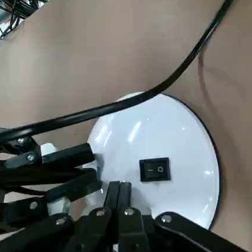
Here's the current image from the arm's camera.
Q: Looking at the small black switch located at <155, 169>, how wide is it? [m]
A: 0.016 m
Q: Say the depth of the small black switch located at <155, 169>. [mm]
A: 172 mm
